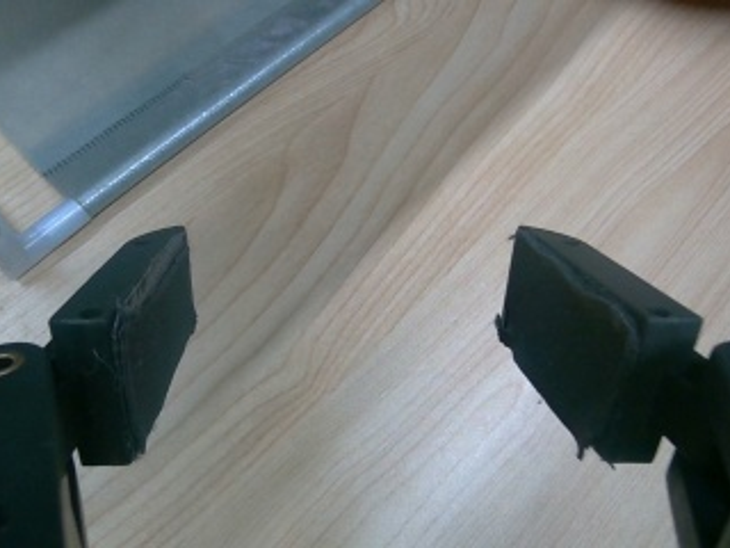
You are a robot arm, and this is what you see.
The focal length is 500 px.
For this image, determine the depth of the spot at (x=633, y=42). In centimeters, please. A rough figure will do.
It's 26 cm away.
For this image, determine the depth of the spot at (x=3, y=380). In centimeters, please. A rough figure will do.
It's 6 cm away.
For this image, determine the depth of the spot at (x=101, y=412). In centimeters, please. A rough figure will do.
It's 7 cm away.
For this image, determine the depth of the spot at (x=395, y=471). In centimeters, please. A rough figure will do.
It's 17 cm away.
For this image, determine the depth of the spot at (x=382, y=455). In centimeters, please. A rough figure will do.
It's 18 cm away.
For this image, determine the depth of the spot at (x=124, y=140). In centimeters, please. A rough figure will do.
It's 19 cm away.
